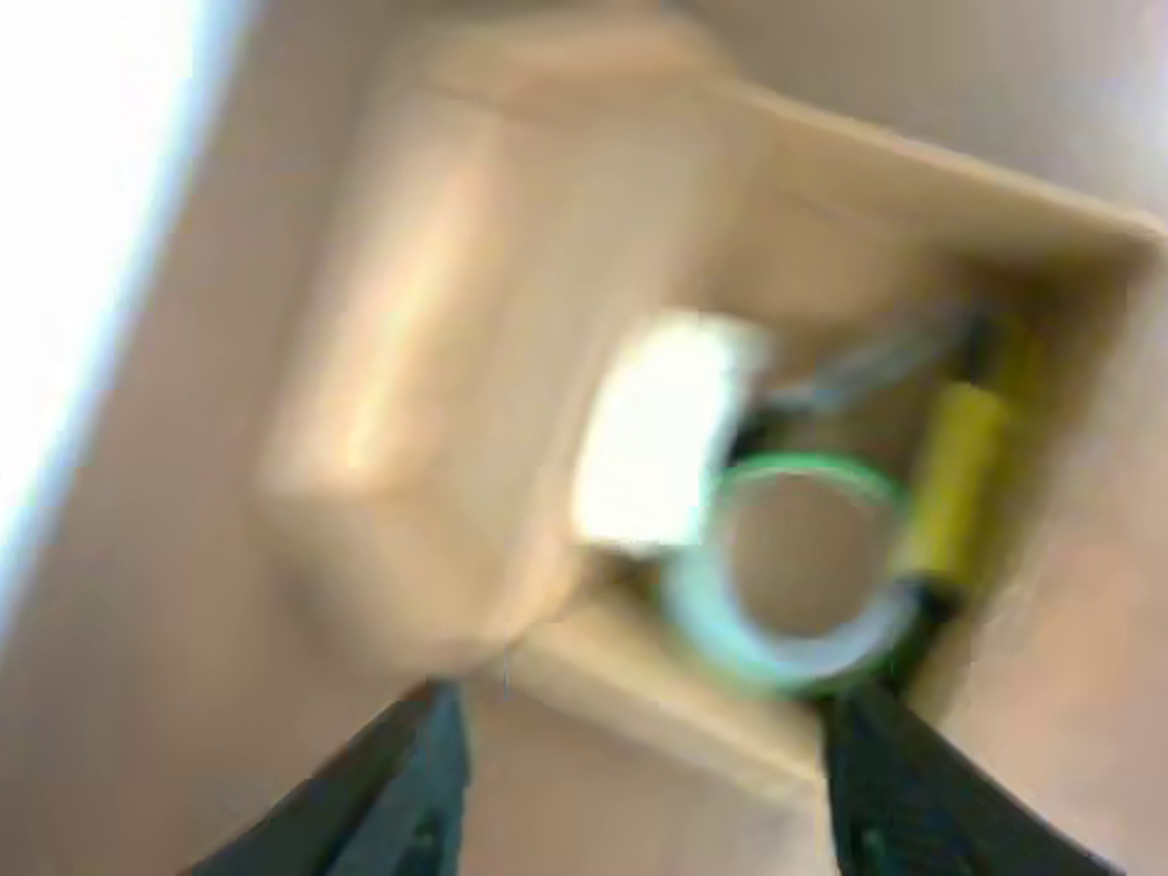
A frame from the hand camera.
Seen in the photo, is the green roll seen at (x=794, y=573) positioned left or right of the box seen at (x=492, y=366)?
right
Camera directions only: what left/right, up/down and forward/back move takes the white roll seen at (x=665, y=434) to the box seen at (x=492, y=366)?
left by 8.3 centimeters, up by 3.3 centimeters and forward by 8.5 centimeters
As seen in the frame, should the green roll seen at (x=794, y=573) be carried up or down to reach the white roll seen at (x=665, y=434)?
up
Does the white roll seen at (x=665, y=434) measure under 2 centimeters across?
nope
